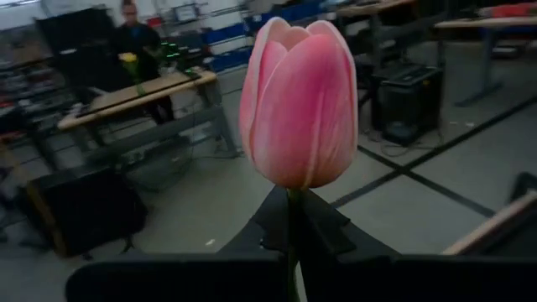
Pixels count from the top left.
<question>What's your best estimate of how long the pink-white bud at (298,101) is (centimetres)?</question>
<answer>5.4 centimeters</answer>
<question>How wide does the pink-white bud at (298,101) measure (centimetres)?</question>
<answer>3.7 centimeters</answer>
